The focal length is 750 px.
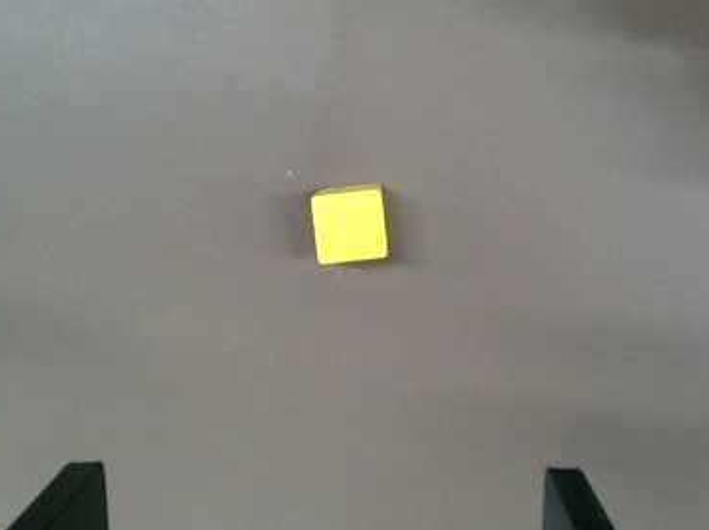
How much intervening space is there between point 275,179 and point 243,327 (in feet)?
0.393

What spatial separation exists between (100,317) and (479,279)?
0.300 meters

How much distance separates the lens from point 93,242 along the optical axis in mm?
588

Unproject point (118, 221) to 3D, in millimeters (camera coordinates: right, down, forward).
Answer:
(-183, -34, 583)

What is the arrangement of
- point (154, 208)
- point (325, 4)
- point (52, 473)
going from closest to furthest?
point (325, 4) < point (154, 208) < point (52, 473)

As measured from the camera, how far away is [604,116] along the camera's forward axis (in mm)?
547

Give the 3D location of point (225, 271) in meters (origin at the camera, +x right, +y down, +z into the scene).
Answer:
(-0.100, 0.004, 0.586)

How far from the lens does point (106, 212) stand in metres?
0.582

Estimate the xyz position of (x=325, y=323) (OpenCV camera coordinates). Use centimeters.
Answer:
(-2.2, 4.5, 59.0)

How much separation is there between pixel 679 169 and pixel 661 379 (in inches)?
6.50

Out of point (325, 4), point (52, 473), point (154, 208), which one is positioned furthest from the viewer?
point (52, 473)

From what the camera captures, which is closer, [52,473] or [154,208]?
[154,208]

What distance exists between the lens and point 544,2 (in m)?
0.534

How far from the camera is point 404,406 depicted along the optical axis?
23.57 inches

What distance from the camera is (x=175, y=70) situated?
559 millimetres

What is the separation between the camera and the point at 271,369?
0.599 meters

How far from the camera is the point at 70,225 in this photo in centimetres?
58.6

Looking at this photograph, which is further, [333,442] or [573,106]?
[333,442]

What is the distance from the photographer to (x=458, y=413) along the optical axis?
59.7cm

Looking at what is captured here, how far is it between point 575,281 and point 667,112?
0.477 ft

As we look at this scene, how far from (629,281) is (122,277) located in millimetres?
395

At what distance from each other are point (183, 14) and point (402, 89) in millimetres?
174
